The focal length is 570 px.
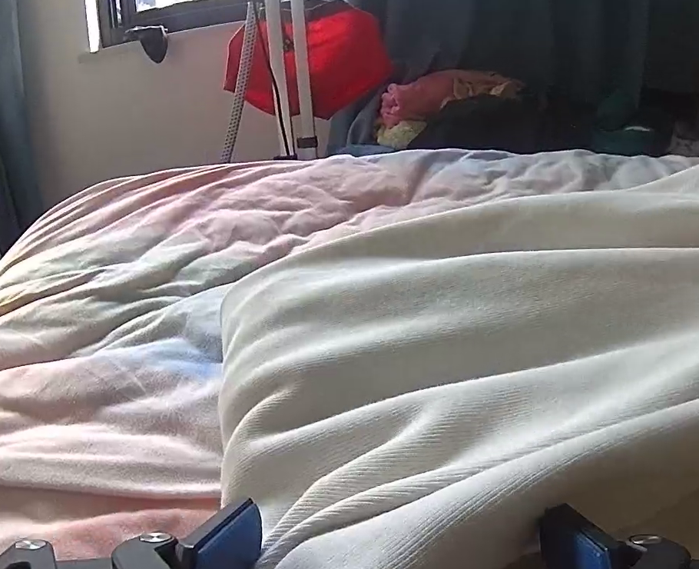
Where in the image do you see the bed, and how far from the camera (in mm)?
(91, 315), 408 mm

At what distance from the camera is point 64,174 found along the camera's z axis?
5.809 feet

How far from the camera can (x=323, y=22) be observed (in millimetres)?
1320

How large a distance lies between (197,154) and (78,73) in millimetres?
518

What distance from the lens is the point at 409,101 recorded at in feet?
4.75

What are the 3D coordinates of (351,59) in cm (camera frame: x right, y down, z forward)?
(-0.5, -56.1, 134.6)

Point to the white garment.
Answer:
(513, 338)

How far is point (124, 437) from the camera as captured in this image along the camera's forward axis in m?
0.27

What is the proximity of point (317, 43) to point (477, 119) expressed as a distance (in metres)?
0.44

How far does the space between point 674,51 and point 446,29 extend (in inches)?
31.29

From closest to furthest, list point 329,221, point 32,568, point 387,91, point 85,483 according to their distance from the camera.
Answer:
point 32,568 → point 85,483 → point 329,221 → point 387,91

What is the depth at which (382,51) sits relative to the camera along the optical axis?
4.453ft

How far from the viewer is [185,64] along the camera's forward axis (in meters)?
1.65

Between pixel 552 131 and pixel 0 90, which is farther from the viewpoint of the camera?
pixel 0 90

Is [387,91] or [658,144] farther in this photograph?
[387,91]

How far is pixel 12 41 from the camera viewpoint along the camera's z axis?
4.915 ft

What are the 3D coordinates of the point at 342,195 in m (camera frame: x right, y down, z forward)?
(-0.008, -0.096, 0.615)

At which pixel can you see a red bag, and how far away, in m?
[321,58], 1.333 m

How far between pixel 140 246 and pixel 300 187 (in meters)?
0.19

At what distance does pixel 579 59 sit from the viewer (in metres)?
1.61
